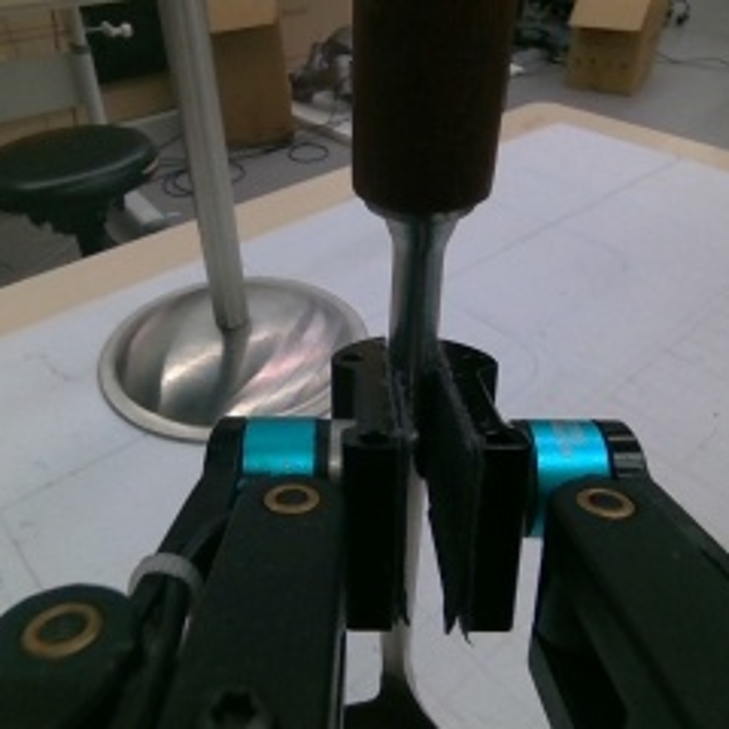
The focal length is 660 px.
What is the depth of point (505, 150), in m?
0.600
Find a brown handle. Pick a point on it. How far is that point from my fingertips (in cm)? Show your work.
Where the fingertips would meet: pixel (400, 408), depth ≈ 11.4 cm
Brown handle: pixel (429, 44), depth ≈ 8.1 cm
Ahead = object depth − fingertip depth = 8.1 − 11.4 = -3.3 cm
Right of the fingertips ≈ 0.1 cm
Down from the fingertips ≈ -4.7 cm
Straight-line distance = √(ahead² + right² + down²) = √((-3.3)² + 0.1² + (-4.7)²) = 5.7 cm
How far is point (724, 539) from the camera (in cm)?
26.9
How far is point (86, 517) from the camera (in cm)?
28.2
